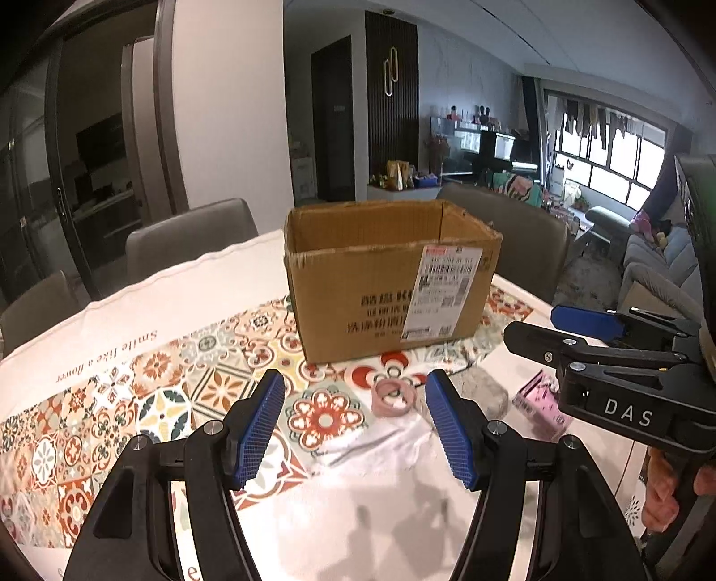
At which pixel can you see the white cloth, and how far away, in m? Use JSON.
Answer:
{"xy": [381, 452], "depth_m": 0.233}

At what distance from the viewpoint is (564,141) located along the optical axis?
3.26 m

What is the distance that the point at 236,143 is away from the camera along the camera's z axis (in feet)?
3.67

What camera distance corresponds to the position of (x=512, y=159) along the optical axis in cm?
330.9

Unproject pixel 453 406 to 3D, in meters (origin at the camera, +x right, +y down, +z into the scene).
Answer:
(0.034, 0.036, 0.087)

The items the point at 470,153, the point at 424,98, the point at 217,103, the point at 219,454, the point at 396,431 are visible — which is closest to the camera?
the point at 219,454

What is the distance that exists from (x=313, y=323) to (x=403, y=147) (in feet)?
9.32

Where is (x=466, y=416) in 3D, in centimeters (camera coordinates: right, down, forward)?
(3.7, 3.8, 8.1)

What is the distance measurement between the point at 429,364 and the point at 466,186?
490 millimetres

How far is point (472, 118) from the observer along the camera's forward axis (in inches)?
108.28

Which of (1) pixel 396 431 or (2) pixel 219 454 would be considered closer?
(2) pixel 219 454

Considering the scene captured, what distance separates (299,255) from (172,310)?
346mm

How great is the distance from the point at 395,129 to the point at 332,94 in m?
0.94

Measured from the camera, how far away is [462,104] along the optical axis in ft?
8.42

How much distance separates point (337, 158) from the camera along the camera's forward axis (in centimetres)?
291.9

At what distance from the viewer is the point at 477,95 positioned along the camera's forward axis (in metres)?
2.59

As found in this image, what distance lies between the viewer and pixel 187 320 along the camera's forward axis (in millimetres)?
402

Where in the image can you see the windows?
(608, 156)

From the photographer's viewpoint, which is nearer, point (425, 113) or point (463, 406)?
point (463, 406)

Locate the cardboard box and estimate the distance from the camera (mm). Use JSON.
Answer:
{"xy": [384, 277], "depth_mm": 265}
